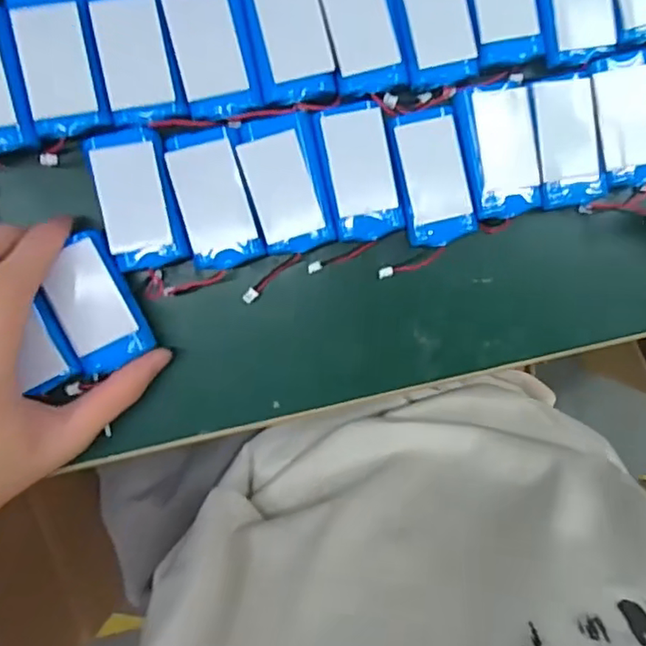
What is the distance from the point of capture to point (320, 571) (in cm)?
31.7

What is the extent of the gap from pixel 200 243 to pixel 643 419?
952mm

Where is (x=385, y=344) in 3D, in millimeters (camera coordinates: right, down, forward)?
(37, 11, 329)

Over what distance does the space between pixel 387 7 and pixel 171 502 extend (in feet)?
1.286

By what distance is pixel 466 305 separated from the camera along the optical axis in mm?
319

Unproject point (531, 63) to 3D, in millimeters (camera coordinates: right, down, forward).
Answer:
(111, -138, 295)

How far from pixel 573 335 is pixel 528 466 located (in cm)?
8.7

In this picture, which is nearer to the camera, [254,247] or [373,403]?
[254,247]

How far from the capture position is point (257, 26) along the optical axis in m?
0.292

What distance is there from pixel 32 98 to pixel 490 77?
0.741 feet

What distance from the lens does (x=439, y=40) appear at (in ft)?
0.939

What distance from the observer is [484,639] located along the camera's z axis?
0.785ft

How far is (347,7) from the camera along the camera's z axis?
28.7 centimetres

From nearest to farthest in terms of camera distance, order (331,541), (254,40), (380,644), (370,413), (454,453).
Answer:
(380,644) → (254,40) → (331,541) → (454,453) → (370,413)

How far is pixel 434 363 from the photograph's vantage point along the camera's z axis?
319 mm

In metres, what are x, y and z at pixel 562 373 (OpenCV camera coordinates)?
(0.414, 0.086, 0.968)

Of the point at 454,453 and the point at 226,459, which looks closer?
the point at 454,453

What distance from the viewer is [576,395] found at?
973 mm

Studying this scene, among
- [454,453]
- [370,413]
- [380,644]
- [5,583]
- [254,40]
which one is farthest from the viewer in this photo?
[5,583]

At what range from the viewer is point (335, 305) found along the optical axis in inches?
12.99

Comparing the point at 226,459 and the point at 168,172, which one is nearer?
the point at 168,172

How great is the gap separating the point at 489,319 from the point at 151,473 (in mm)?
314

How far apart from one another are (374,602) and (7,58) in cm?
31.0
